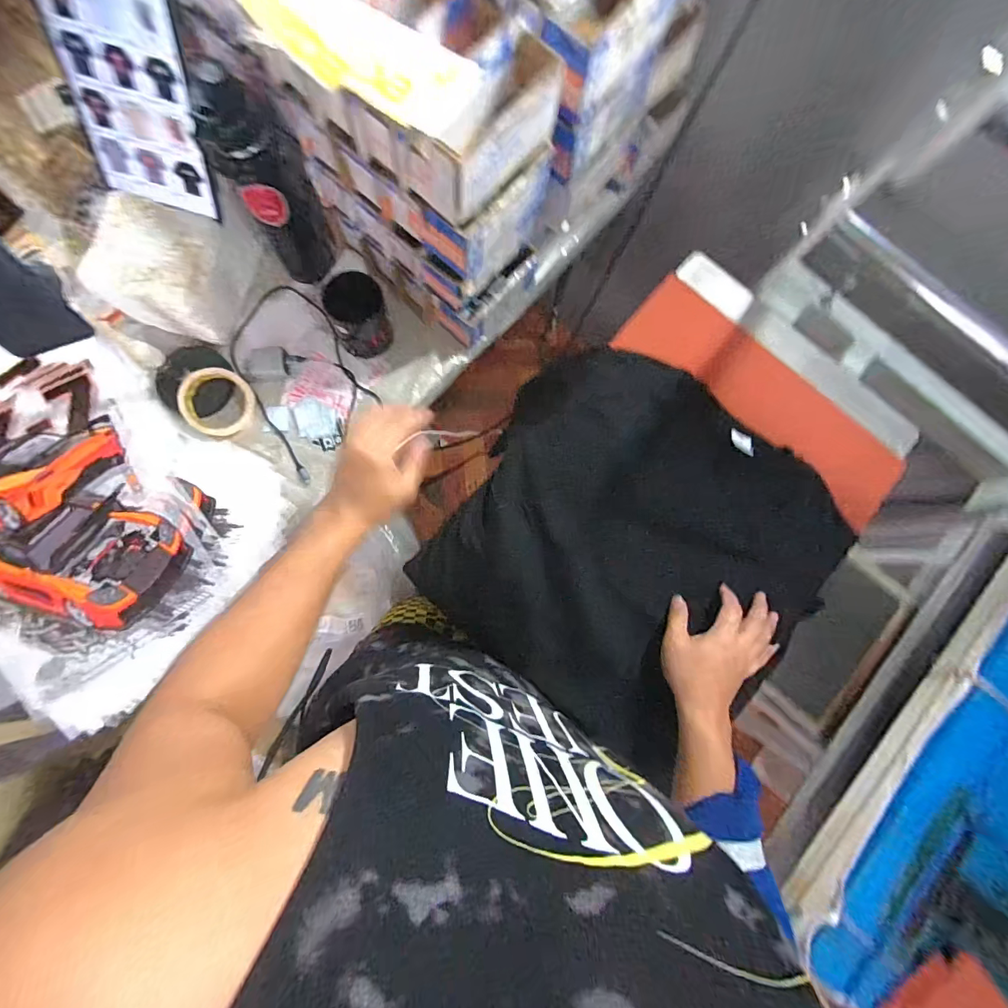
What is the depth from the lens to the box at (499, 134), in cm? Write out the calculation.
Opposite edges: (557, 56), (419, 198)
Real span across the line of sight ≈ 19.5 cm
Span in pixels = √((557 − 419)² + (198 − 56)²) = 198 px
Focal length ≈ 440 px
Distance = focal length × real span ÷ span in pixels = 440 × 19.5 ÷ 198 = 43.3 cm
